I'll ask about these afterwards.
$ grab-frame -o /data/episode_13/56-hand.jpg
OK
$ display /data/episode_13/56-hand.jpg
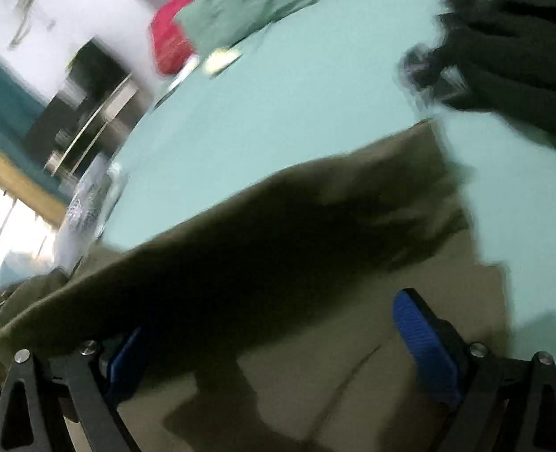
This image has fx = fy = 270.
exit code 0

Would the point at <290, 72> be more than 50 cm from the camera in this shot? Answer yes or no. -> No
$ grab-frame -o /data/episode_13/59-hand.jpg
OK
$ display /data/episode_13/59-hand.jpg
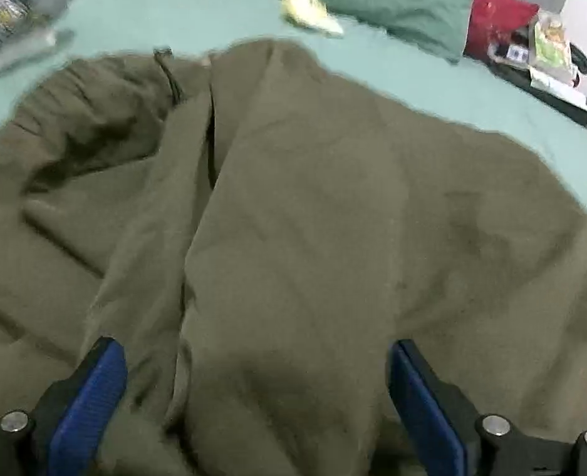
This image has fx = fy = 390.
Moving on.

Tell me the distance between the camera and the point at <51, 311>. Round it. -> Close to 11 cm.
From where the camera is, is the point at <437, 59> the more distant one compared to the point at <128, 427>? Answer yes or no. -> Yes
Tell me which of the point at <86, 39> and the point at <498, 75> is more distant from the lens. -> The point at <498, 75> is the farther one.
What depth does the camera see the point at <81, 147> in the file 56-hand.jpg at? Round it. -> It's 140 cm away.
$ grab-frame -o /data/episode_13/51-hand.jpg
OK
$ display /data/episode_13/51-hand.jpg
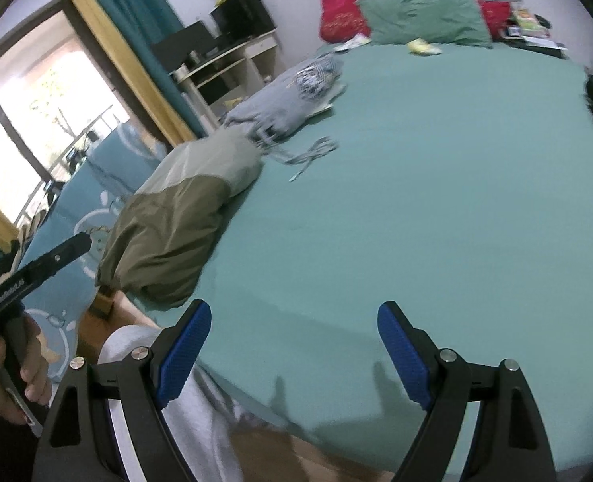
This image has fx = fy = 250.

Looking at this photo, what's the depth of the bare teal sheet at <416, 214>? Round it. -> I'd say 25 cm.
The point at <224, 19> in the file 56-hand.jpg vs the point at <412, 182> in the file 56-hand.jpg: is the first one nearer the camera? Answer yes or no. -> No
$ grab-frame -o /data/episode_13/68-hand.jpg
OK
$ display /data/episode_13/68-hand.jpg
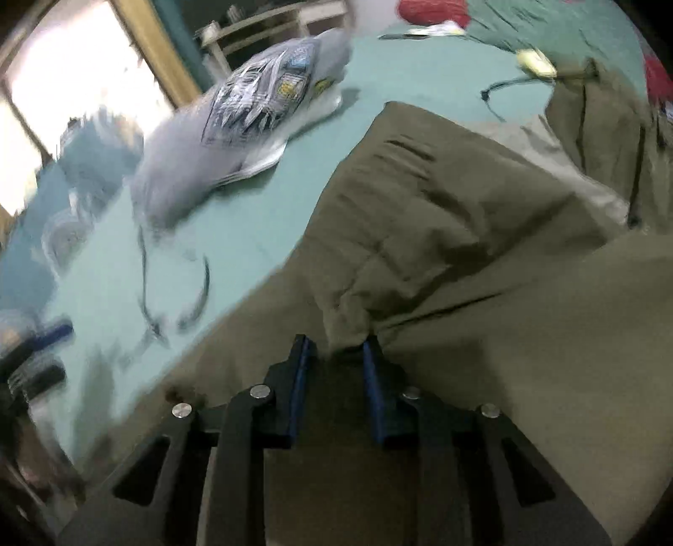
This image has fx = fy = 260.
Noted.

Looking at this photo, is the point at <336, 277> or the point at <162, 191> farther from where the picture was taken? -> Looks like the point at <162, 191>.
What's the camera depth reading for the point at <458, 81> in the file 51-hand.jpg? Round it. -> It's 39 cm away.
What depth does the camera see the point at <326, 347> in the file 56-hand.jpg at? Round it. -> The point at <326, 347> in the file 56-hand.jpg sits about 12 cm away.
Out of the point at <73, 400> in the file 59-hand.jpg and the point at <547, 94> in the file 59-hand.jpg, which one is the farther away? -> The point at <547, 94> in the file 59-hand.jpg is farther.
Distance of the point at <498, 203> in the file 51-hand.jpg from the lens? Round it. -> 21 cm or so.
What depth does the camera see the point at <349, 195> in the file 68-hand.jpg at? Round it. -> That's 12 cm.
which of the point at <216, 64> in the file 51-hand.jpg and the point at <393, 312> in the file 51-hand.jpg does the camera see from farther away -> It's the point at <216, 64> in the file 51-hand.jpg.
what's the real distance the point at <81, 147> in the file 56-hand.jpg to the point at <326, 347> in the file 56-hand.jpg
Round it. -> It comes to 191 cm.
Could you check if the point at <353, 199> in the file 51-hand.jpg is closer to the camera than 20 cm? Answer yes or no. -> No
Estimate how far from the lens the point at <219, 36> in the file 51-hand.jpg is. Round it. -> Looks like 134 cm.
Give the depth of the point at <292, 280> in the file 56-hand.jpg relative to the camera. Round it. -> Approximately 15 cm.
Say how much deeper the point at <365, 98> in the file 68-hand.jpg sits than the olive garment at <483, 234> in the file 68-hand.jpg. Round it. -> By about 16 cm.
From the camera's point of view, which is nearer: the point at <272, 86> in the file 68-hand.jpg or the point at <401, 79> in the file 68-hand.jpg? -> The point at <272, 86> in the file 68-hand.jpg sits closer.
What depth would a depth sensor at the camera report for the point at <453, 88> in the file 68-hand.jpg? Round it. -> Estimated at 23 cm.
